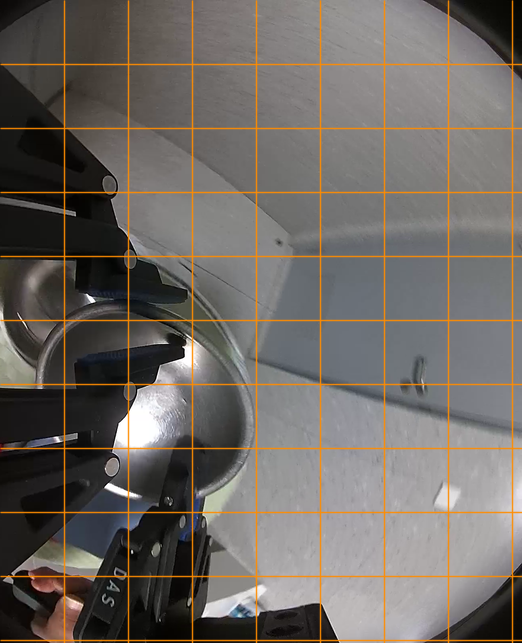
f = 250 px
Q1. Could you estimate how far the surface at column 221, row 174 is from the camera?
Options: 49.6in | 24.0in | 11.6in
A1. 49.6in

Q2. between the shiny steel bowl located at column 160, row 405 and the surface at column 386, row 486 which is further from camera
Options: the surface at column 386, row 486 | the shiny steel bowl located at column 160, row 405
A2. the surface at column 386, row 486

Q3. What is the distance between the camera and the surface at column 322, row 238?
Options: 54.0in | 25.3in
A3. 54.0in

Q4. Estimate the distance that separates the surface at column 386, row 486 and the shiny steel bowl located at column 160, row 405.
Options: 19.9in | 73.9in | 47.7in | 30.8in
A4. 30.8in

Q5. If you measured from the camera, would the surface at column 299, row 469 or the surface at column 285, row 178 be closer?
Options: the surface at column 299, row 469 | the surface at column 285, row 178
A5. the surface at column 299, row 469

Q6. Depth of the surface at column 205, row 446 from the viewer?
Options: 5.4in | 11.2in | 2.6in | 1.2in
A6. 5.4in

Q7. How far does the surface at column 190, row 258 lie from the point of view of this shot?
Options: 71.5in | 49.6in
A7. 49.6in

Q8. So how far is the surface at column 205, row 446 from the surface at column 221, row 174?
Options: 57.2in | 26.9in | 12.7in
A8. 57.2in

